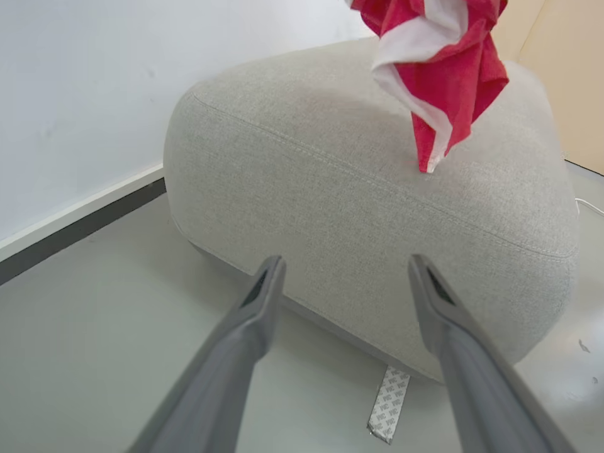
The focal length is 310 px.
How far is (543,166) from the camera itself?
355mm

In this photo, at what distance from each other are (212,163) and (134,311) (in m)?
0.30

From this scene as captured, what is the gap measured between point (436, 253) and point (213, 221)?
29.7cm

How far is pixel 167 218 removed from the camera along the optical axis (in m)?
0.69

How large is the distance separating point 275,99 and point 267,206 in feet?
0.43

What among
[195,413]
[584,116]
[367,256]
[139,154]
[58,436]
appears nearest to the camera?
[195,413]

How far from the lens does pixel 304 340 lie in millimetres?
517

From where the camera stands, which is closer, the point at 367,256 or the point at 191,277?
the point at 367,256

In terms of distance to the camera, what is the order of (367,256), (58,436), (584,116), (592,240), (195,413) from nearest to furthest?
1. (195,413)
2. (367,256)
3. (58,436)
4. (592,240)
5. (584,116)

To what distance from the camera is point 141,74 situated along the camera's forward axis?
58.0cm

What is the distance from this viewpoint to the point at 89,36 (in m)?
0.49

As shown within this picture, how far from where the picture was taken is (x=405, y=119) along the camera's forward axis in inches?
14.39

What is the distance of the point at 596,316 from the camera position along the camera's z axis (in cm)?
62.7

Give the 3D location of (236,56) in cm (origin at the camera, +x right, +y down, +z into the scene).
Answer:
(-15.0, -39.5, 74.4)

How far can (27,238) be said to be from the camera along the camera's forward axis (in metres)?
0.53

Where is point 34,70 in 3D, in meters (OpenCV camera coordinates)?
(-0.363, -0.213, 0.449)

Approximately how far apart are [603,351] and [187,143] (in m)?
0.89

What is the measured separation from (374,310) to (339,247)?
95mm

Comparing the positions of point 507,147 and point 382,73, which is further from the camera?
point 507,147

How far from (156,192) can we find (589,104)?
5.463 feet

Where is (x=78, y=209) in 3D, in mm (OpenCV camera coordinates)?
(-395, -29, 585)

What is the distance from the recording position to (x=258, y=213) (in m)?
0.39
